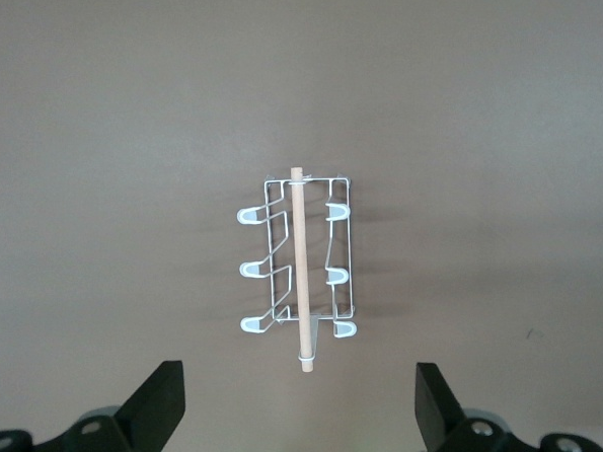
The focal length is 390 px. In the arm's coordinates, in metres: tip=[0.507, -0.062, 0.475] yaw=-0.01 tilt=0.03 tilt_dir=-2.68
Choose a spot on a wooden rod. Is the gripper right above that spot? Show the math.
Wooden rod: at (297, 171)
Spot straight below the gripper: (327, 245)
Error right in the picture ≈ -0.028 m
Error up in the picture ≈ 0.108 m
Picture right, in the arm's axes = (cos(yaw), sin(yaw)) = (cos(-0.01), sin(-0.01)) = (1.000, -0.010)
Picture up, in the arm's axes = (-sin(yaw), cos(yaw)) = (0.010, 1.000)
Move = error right × picture right + error up × picture up = -0.028 × (1.000, -0.010) + 0.108 × (0.010, 1.000) = (-0.027, 0.108) m
New position = tip + move = (0.507, -0.062) + (-0.027, 0.108) = (0.480, 0.046) m
Length of the move = √((-0.027)² + 0.108²) = 0.111 m
Lined up (within 0.02 m)? 0.111 ≥ 0.02, so no
